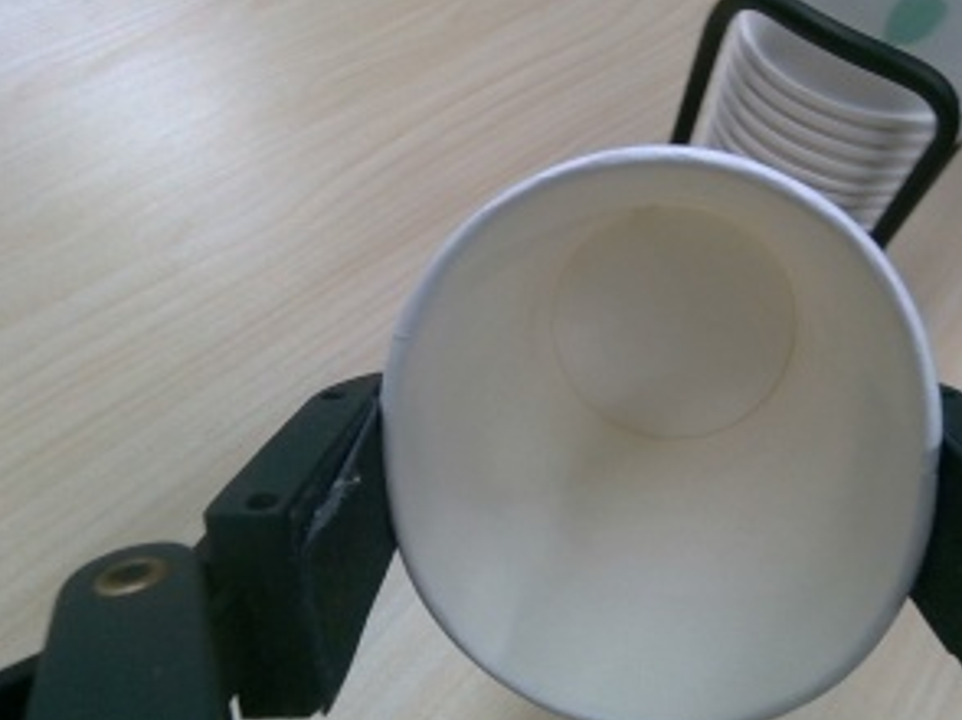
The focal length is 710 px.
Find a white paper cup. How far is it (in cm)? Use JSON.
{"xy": [662, 391], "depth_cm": 12.7}
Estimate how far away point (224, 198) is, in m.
0.278
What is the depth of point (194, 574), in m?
0.066
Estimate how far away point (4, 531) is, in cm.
19.9
